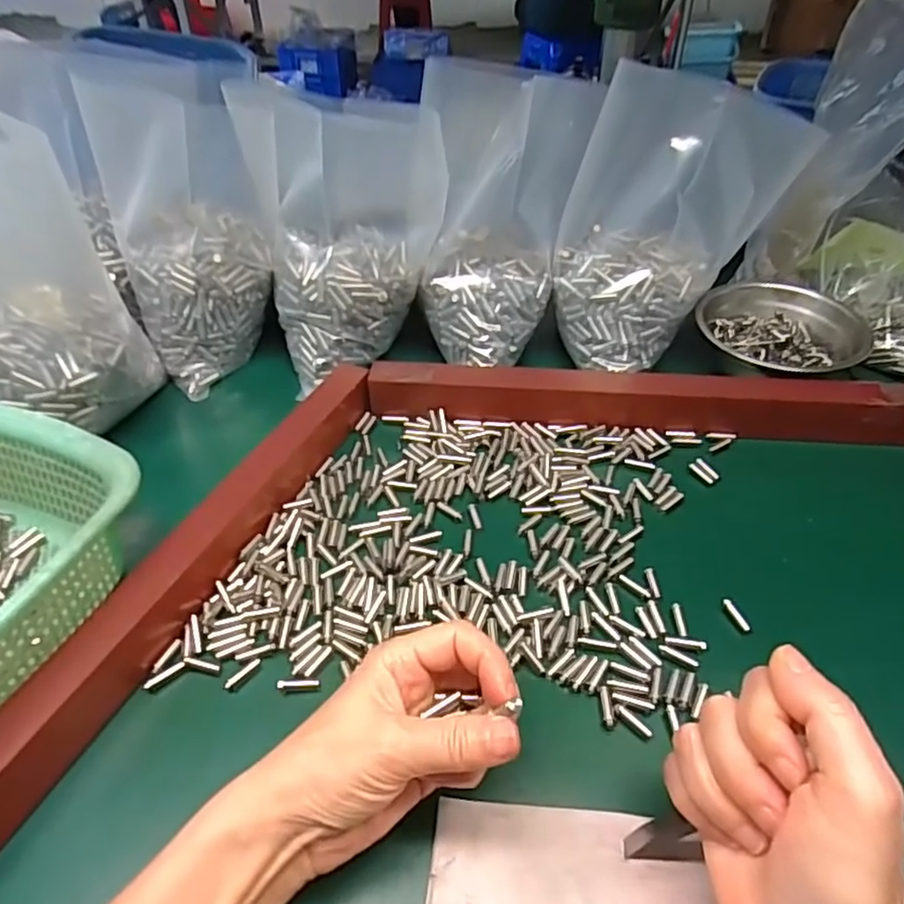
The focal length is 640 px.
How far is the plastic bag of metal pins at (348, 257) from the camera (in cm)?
51.0
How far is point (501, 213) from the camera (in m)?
0.446
